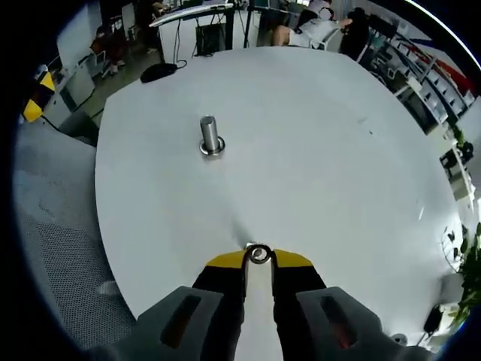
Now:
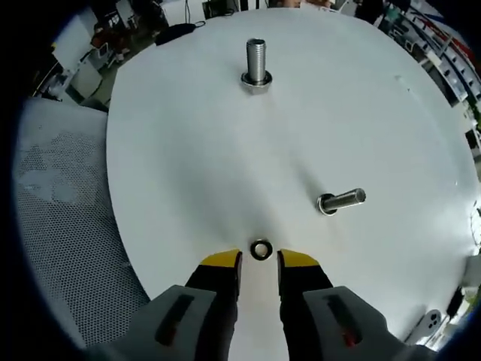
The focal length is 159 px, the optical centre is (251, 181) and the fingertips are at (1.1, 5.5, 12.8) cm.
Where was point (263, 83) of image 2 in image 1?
[217, 151]
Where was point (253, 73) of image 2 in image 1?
[208, 144]
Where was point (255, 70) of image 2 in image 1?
[210, 142]
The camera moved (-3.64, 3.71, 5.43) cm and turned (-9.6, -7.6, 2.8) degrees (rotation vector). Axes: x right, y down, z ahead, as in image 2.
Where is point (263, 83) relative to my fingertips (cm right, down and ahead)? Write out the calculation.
Same point in image 1: (217, 151)
Lens distortion: too large to triangulate
Estimated depth ≈ 15.8 cm
Right of the camera ≈ 1.3 cm
Down from the camera ≈ -11.3 cm
Offset = (right, down, depth) − fingertips = (1.3, -11.3, 15.8) − (1.1, 5.5, 12.8) = (0.2, -16.8, 3.0) cm
Between the fingers? no
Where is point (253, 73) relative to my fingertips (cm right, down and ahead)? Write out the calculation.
Same point in image 1: (208, 144)
Lens distortion: too large to triangulate
Estimated depth ≈ 14.6 cm
Right of the camera ≈ 0.2 cm
Down from the camera ≈ -11.9 cm
Offset = (right, down, depth) − fingertips = (0.2, -11.9, 14.6) − (1.1, 5.5, 12.8) = (-0.9, -17.4, 1.8) cm
Between the fingers? no
